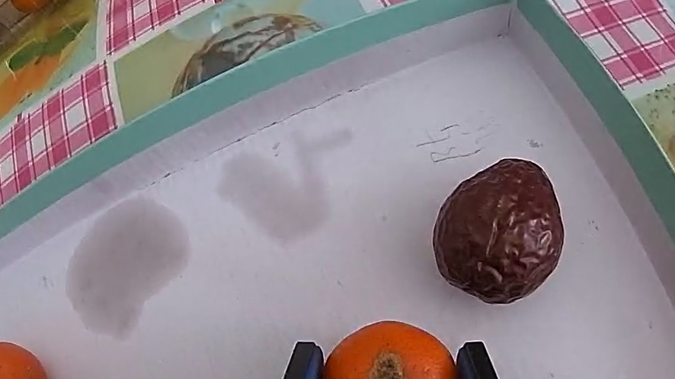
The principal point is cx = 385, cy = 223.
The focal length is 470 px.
x, y, z in cm of the dark wrinkled avocado relative to the camera (x right, y down, z forward)?
2.8, -0.1, 11.3

